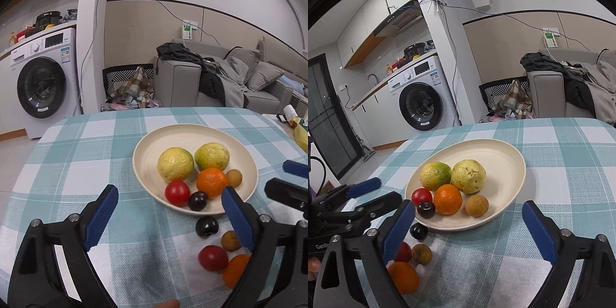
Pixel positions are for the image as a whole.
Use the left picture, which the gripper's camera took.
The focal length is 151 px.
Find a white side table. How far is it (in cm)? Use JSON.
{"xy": [288, 131], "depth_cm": 59.5}
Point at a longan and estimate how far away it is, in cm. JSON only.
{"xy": [230, 240], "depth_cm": 12.6}
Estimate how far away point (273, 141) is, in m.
0.330
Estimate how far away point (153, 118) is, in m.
0.376
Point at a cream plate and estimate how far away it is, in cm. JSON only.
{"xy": [149, 149], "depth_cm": 25.7}
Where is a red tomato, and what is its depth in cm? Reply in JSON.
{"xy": [177, 192], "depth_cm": 16.7}
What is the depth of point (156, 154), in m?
0.255
